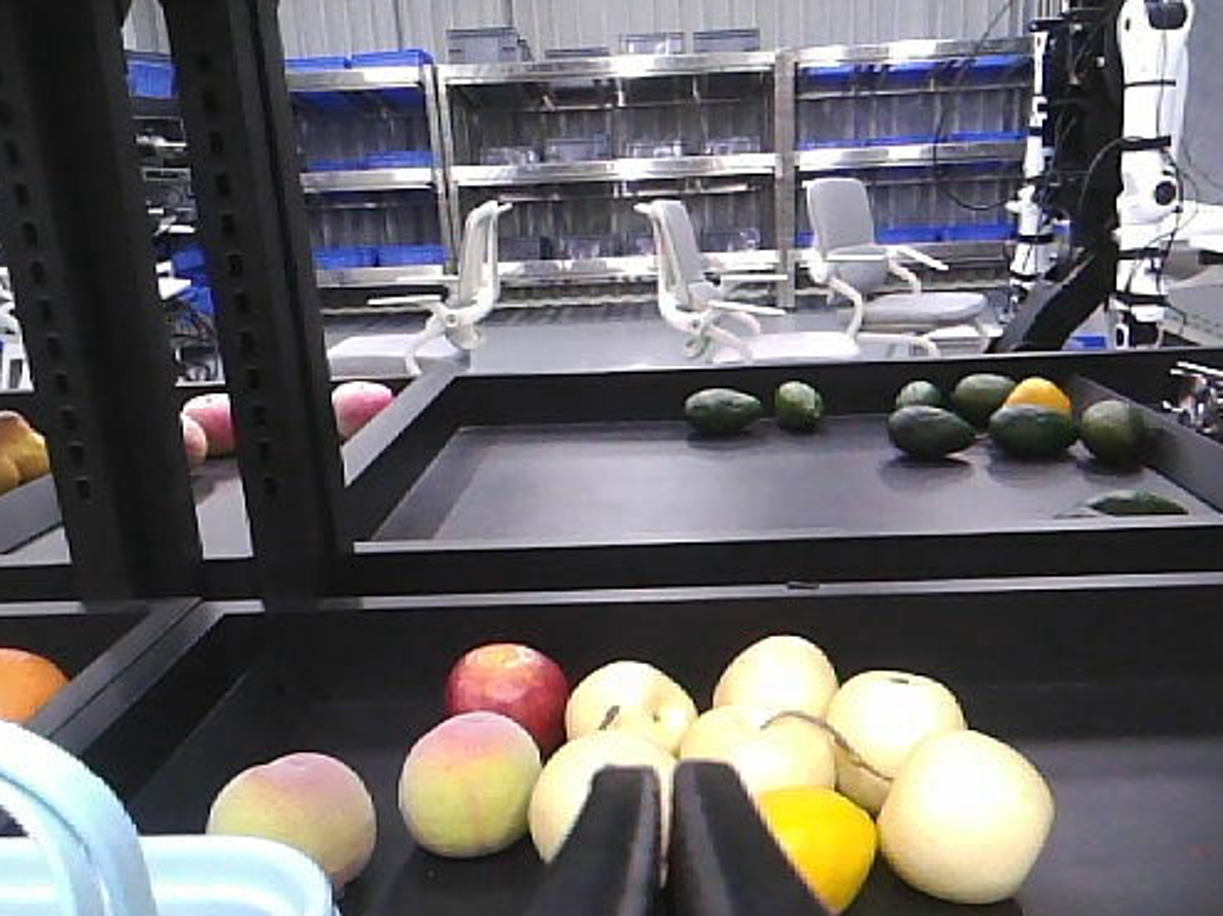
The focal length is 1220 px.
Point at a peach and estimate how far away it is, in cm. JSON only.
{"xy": [471, 771], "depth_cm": 63.4}
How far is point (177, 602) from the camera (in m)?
0.855
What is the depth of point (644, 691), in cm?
68.6
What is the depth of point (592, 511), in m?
1.212
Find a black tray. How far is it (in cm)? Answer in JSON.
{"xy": [558, 481], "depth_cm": 132.6}
